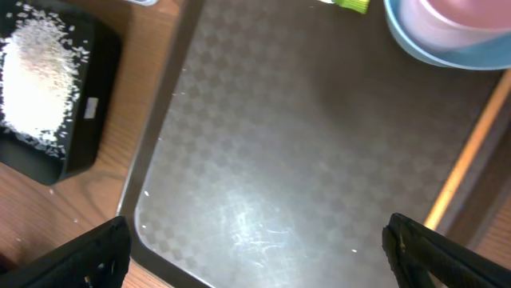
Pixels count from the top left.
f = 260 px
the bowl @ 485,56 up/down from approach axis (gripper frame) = 0.05 metres up
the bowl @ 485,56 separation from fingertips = 0.18 metres
